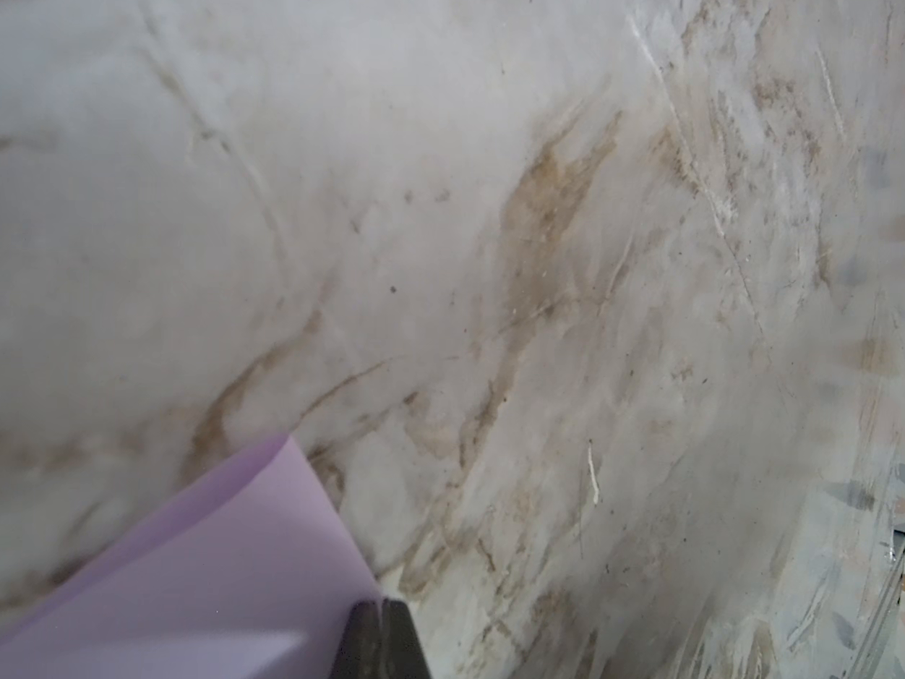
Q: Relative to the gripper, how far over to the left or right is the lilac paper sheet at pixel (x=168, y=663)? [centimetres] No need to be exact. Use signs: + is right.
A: -3
